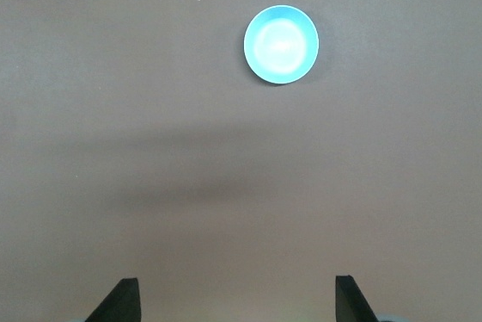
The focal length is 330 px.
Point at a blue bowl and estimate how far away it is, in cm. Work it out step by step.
Location: (281, 39)
Edge pixels: (281, 5), (281, 83)
Size in pixels = 83 − 5 = 78 px
True size ≈ 12.5 cm
Depth = focal length × true size ÷ size in pixels = 330 × 12.5 ÷ 78 = 52.9 cm
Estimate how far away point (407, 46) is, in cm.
56.4
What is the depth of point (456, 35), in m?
0.56
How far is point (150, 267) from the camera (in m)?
0.66
